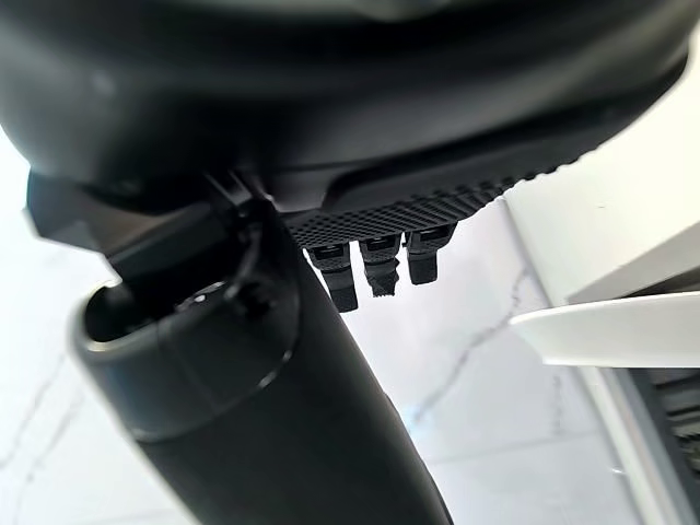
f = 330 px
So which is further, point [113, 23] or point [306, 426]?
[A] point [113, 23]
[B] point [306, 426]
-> [B] point [306, 426]
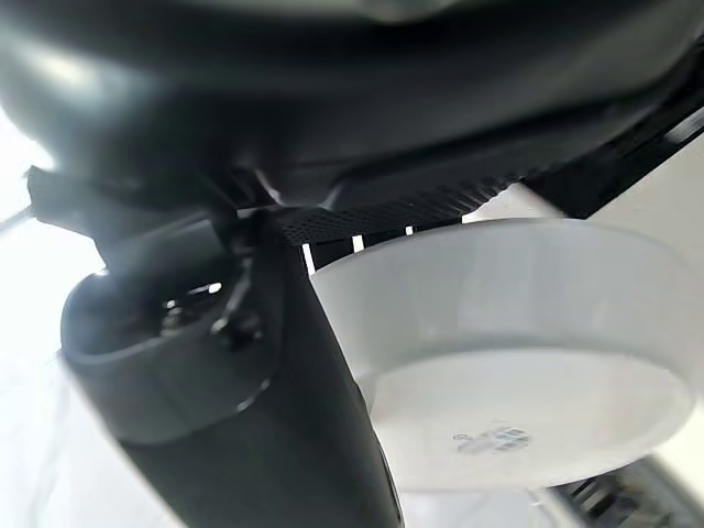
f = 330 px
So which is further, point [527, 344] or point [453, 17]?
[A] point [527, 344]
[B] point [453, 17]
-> [A] point [527, 344]
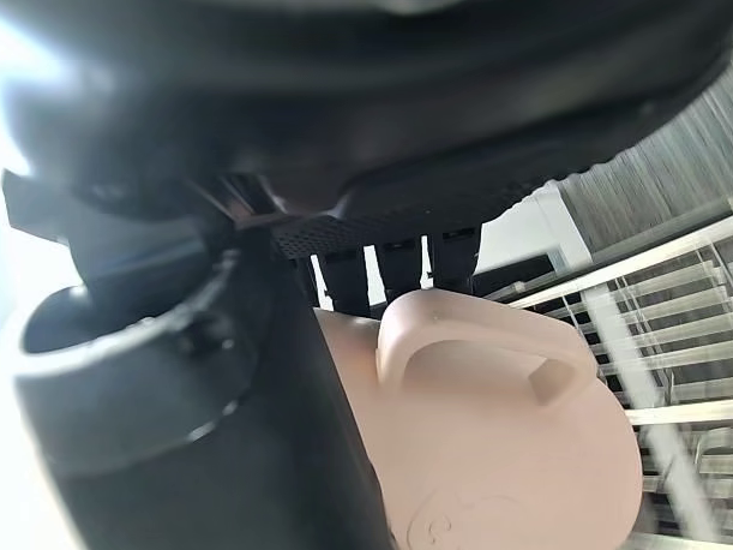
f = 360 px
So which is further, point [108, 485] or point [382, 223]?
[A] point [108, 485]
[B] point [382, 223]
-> [B] point [382, 223]
